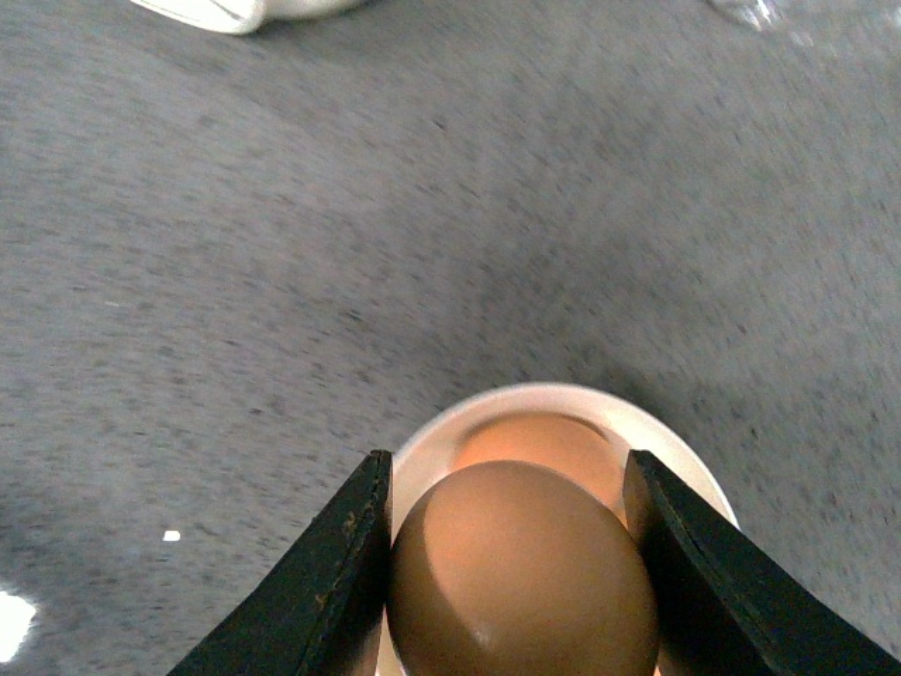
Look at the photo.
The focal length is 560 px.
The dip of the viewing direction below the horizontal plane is 76 degrees.
